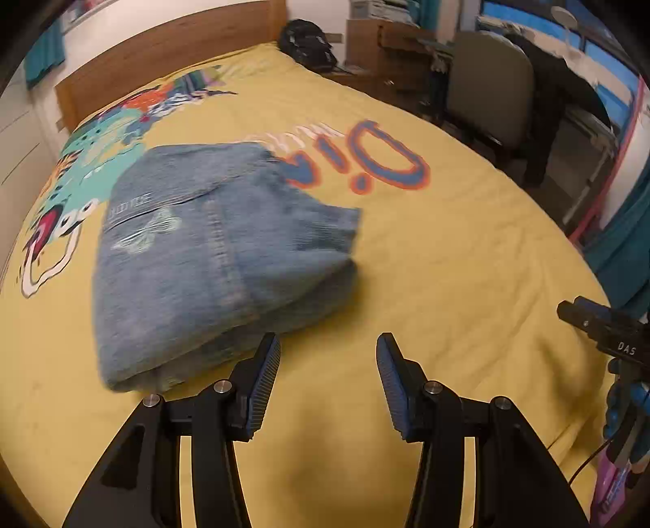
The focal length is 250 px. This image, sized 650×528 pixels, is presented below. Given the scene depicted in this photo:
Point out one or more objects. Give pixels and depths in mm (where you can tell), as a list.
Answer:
- bed (447, 252): 240 mm
- headboard (163, 53)

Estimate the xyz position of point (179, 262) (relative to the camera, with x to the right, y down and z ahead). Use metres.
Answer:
(-0.099, -0.008, 0.150)

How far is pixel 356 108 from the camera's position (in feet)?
1.641

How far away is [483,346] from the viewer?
0.604ft

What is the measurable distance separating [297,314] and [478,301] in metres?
0.168

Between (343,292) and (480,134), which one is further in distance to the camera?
(480,134)

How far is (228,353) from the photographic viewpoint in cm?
16.7

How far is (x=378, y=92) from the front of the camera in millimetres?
1305

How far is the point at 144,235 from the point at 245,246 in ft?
0.327

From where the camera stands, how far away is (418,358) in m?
0.181

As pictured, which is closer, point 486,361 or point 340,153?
point 486,361

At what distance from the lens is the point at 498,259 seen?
0.767 feet

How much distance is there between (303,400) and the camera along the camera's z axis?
0.163 metres

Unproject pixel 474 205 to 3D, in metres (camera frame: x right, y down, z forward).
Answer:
(0.200, -0.092, 0.286)

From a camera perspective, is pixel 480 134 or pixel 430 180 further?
pixel 480 134

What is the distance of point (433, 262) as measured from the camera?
232mm

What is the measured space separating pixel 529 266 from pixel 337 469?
293 millimetres

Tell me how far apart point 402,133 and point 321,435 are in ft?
1.588
